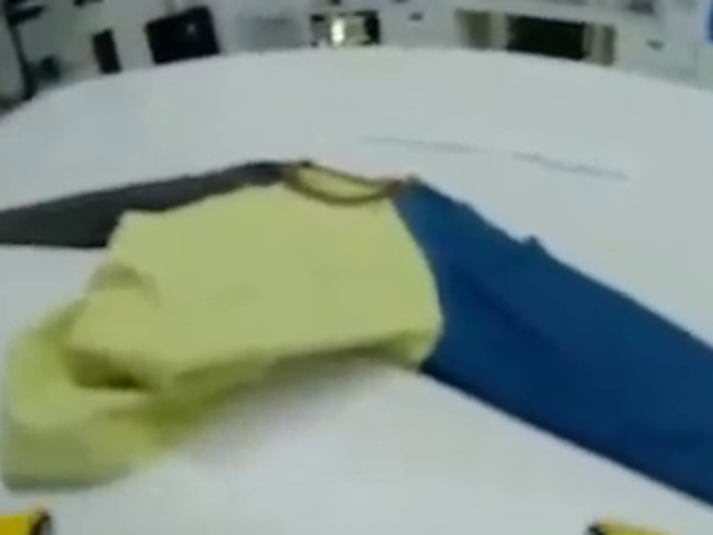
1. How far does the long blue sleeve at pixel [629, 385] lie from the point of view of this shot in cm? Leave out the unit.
23.5
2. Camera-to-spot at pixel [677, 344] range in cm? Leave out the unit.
25.5
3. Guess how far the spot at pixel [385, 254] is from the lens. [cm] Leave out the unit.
35.2
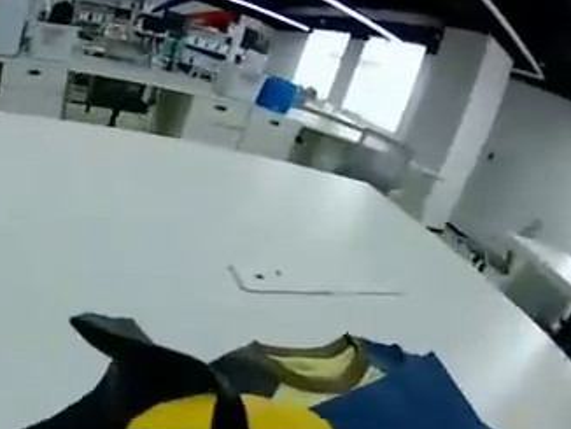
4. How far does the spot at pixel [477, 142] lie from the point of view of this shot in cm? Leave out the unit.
423.9
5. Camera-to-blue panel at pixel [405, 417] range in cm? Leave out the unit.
30.7
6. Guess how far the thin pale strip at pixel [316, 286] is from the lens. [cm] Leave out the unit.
48.8
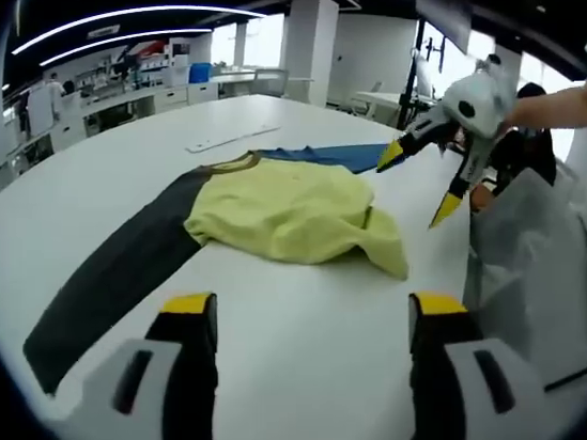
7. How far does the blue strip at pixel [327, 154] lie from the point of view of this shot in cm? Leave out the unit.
51.8
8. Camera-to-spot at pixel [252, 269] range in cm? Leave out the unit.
24.6
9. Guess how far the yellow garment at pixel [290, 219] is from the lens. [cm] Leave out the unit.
29.8
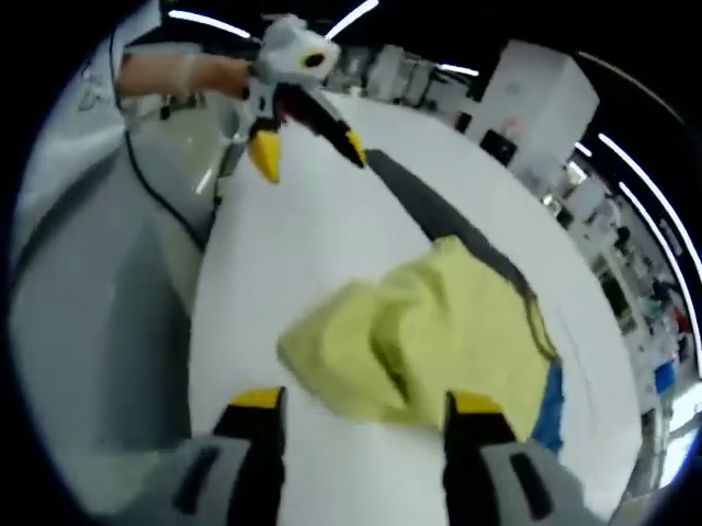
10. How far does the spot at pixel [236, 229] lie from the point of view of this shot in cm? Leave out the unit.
24.8
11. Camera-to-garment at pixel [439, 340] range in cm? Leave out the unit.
21.4
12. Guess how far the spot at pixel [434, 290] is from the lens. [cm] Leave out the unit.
25.3
